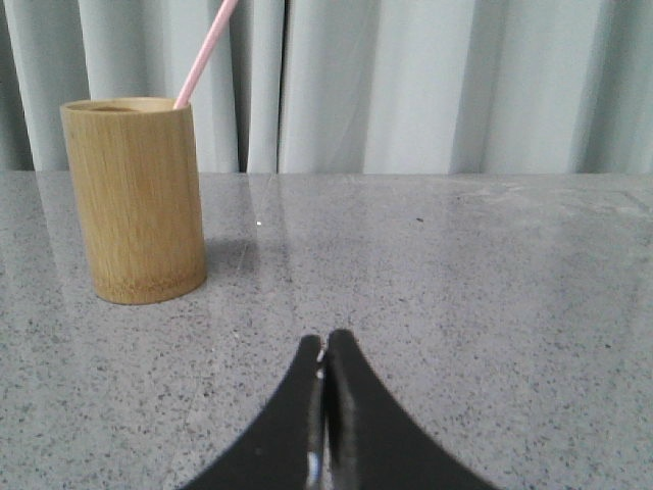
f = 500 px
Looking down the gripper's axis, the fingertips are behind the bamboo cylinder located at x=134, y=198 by 20 centimetres.
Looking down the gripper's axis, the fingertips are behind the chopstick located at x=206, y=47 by 26 centimetres.
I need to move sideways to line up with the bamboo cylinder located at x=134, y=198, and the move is 12 centimetres left.
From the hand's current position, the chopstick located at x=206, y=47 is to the left.
